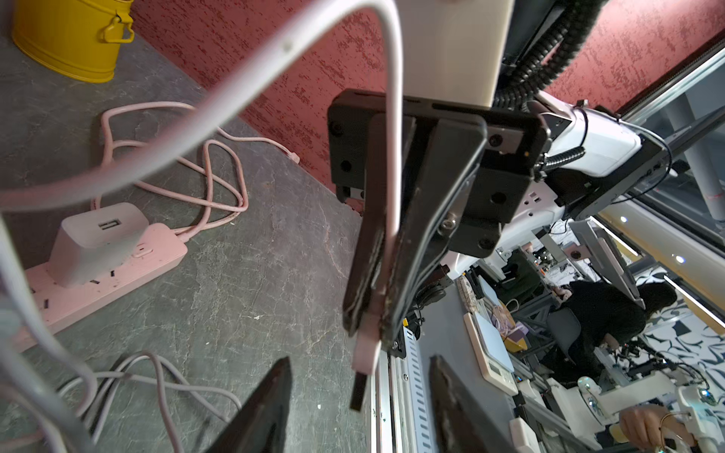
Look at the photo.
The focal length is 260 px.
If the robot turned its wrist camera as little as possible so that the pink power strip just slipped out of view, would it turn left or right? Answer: Right
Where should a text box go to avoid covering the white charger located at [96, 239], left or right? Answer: Right
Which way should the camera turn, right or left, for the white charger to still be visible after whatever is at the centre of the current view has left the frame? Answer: Left
